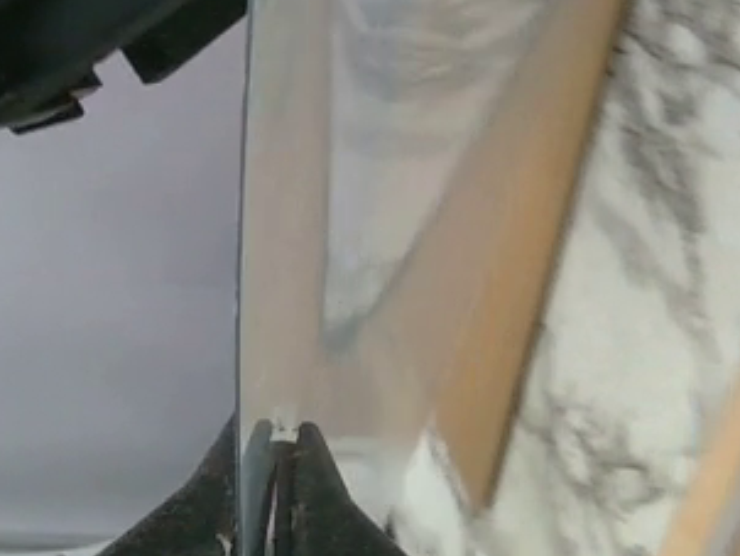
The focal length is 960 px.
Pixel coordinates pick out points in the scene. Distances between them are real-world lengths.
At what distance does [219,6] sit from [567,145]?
0.141 meters

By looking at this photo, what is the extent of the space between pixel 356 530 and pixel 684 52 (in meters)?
0.247

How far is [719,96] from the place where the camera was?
282 mm

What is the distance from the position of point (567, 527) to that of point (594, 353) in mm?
65

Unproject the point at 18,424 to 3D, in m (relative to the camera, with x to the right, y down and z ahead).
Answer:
(-0.301, 0.126, 0.803)

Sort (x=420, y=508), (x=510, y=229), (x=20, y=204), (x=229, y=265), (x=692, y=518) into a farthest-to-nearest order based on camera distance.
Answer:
(x=229, y=265)
(x=20, y=204)
(x=420, y=508)
(x=510, y=229)
(x=692, y=518)

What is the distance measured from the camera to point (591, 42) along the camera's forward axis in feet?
1.191

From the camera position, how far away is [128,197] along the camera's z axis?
0.705 metres

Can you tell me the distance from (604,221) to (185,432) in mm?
571

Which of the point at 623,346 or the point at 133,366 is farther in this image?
the point at 133,366

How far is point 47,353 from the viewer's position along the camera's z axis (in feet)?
2.525

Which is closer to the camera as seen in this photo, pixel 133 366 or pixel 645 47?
pixel 645 47

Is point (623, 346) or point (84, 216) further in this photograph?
point (84, 216)

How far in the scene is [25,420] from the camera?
2.627 feet

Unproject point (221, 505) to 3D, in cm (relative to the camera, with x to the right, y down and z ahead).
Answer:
(-1.6, 2.5, 10.3)

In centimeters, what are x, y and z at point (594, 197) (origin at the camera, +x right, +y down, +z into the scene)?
(8.1, -2.9, 35.4)

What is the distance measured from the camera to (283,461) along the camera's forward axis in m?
0.120

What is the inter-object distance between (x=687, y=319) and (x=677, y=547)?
2.61 inches

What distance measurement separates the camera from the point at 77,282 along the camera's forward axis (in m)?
0.738

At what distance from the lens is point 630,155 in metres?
0.330

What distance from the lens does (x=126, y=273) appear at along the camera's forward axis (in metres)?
0.741

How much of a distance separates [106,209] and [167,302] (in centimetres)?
9.5

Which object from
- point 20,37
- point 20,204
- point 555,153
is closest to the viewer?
point 20,37
